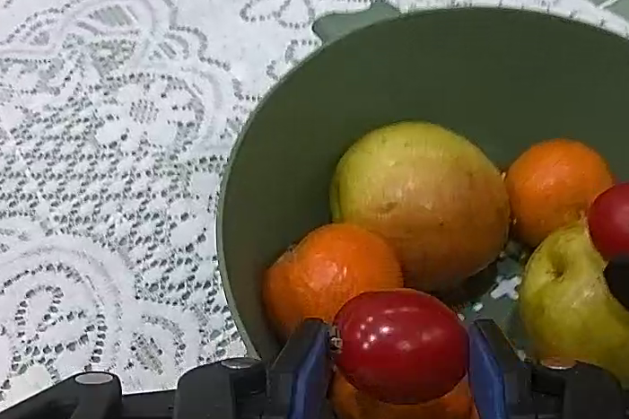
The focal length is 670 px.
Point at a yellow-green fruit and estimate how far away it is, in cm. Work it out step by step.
Location: (414, 183)
Endpoints: (357, 141), (492, 260)
Apparent span = √((492 − 357)² + (260 − 141)²) = 180 px
Actual span ≈ 6.4 cm
Distance from the camera = focal length × actual span / apparent span = 670 × 6.4 / 180 = 23.8 cm
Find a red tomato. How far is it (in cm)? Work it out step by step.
Location: (399, 341)
Endpoints: (401, 290), (401, 403)
Apparent span = 403 − 290 = 113 px
Actual span ≈ 2.6 cm
Distance from the camera = focal length × actual span / apparent span = 670 × 2.6 / 113 = 15.4 cm
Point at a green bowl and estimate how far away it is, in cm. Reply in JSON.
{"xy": [509, 78], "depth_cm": 26.8}
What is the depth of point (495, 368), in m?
0.118
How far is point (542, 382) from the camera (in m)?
0.108
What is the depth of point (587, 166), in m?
0.255
